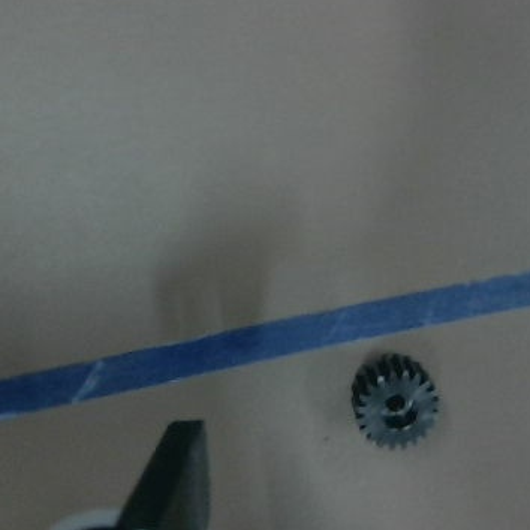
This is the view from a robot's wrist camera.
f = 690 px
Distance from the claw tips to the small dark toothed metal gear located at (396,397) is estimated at 2.3 centimeters.
